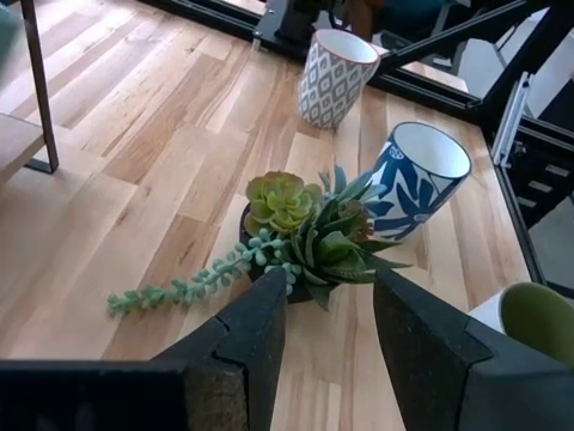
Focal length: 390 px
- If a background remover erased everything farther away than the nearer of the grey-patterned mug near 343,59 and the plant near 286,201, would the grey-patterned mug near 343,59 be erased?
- Yes.
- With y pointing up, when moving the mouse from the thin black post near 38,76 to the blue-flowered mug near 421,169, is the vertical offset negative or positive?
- Negative.
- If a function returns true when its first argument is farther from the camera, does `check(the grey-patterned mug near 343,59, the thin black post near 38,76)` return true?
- Yes.
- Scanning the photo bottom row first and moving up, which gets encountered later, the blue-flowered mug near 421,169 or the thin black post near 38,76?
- The thin black post.
